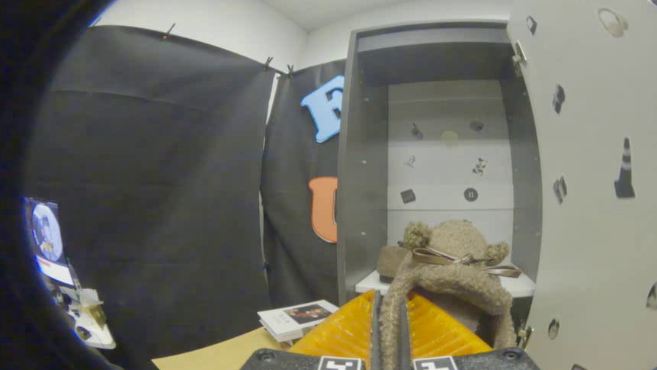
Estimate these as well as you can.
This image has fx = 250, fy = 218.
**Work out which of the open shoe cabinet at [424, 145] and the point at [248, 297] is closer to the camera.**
The open shoe cabinet at [424, 145]

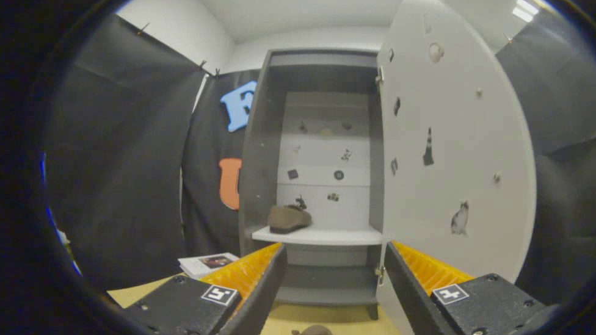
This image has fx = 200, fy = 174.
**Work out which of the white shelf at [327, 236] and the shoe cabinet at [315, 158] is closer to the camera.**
The white shelf

